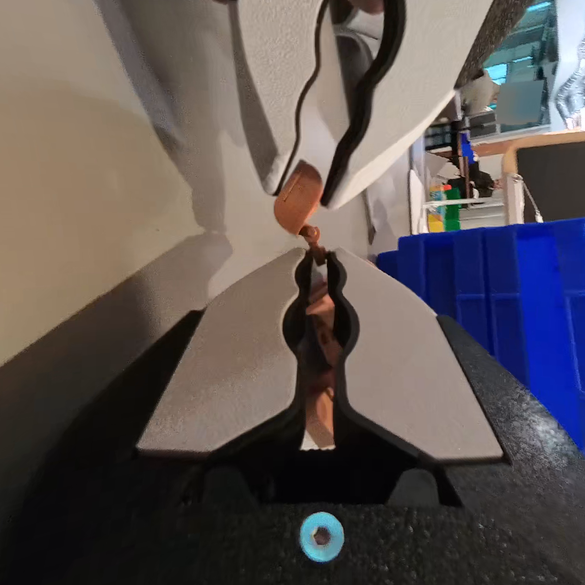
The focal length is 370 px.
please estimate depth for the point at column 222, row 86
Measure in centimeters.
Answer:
16.0 cm
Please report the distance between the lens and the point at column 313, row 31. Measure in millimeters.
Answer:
99 mm
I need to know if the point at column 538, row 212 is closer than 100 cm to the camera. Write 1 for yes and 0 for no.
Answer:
1
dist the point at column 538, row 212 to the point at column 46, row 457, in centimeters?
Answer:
69.9 cm
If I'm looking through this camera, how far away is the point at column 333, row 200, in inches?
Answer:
5.2 in
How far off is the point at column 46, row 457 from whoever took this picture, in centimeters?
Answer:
9.6 cm
